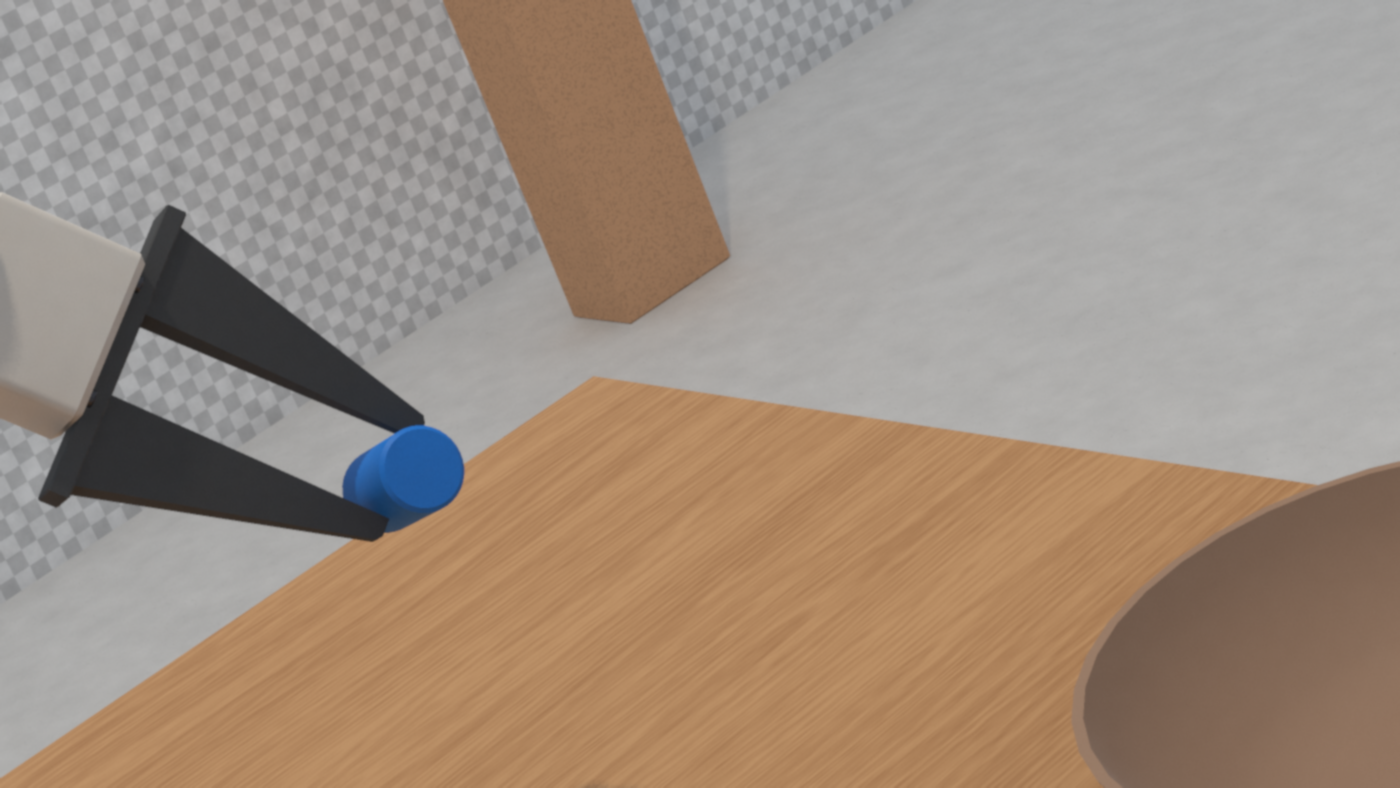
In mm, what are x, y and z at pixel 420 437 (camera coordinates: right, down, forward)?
(-76, 12, 775)

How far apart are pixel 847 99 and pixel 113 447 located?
3.708 metres

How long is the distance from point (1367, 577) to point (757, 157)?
3.590 metres

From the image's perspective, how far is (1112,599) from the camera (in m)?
0.839

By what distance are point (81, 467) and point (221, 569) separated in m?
2.901

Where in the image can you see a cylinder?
(406, 476)

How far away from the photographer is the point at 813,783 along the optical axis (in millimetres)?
806

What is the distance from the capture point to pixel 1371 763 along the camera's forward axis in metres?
0.710

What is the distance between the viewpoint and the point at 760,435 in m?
1.038

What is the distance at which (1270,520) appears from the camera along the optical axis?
0.754 meters

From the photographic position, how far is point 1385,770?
706mm

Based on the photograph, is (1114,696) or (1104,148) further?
(1104,148)

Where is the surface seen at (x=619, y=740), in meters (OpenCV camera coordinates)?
(-0.025, 0.106, 0.870)

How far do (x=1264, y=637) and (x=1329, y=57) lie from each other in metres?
3.199

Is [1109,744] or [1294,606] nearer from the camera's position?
[1109,744]

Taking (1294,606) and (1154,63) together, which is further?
(1154,63)

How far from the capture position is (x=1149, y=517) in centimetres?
87.6

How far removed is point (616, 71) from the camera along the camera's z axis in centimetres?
381.1
